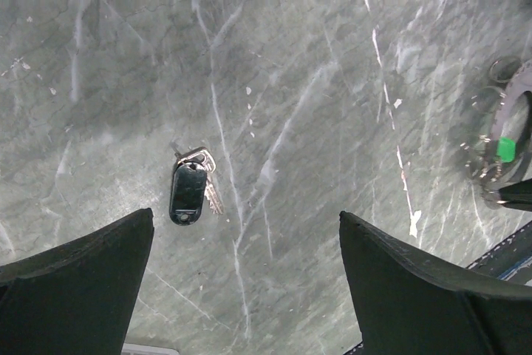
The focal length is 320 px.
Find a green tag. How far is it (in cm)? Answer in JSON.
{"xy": [506, 149], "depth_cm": 33.0}
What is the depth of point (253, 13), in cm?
19.2
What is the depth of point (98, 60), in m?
0.173
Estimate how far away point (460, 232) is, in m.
0.358
